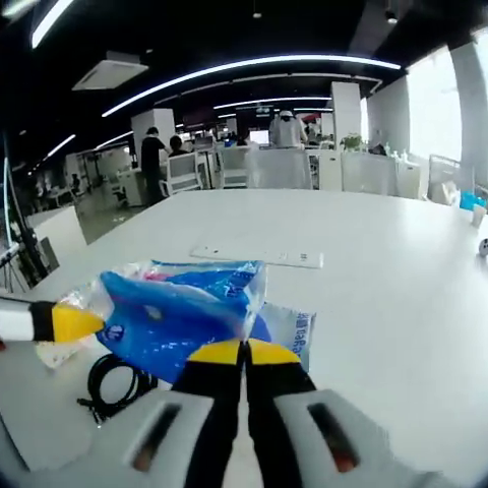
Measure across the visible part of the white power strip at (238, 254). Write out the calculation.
Real size ~ 30.4 cm
Opposite edges: (190, 252), (322, 260)
Size in pixels = sqrt((322 - 190)**2 + (260 - 252)**2) = 132 px
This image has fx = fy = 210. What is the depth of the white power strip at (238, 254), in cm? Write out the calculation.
Depth = focal length * real size / size in pixels = 210 * 30.4 / 132 = 48.4 cm
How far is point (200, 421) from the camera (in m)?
0.047
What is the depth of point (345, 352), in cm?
23.0
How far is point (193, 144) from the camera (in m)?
3.438
